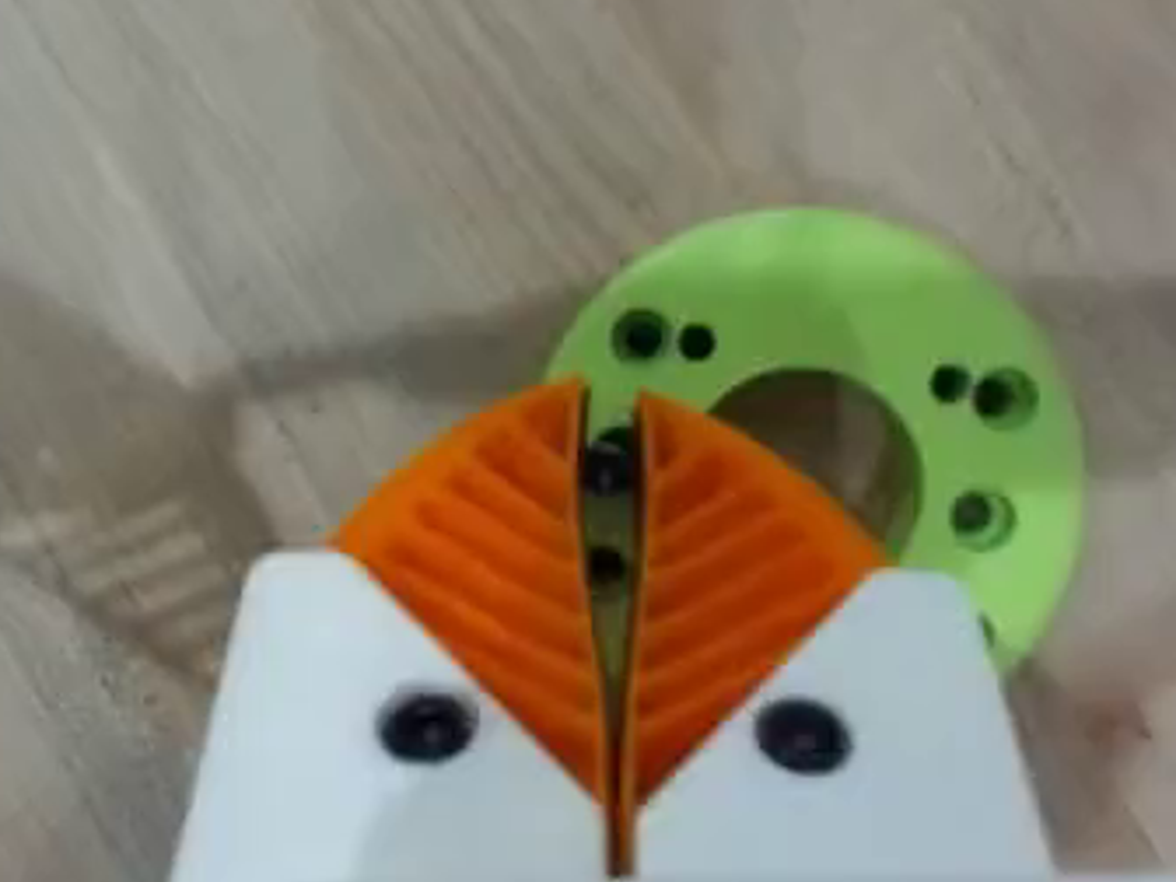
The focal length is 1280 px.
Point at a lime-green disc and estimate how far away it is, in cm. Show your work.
Location: (792, 288)
Edge pixels: (630, 262), (1079, 513)
Size in pixels = sqrt((1079 - 630)^2 + (513 - 262)^2) = 514 px
Real size: about 8.6 cm
Depth = focal length * real size / size in pixels = 1280 * 8.6 / 514 = 21.4 cm
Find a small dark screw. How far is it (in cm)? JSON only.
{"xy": [799, 726], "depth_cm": 12.1}
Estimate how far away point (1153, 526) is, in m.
0.21
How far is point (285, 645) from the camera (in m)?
0.13
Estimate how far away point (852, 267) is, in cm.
21.3
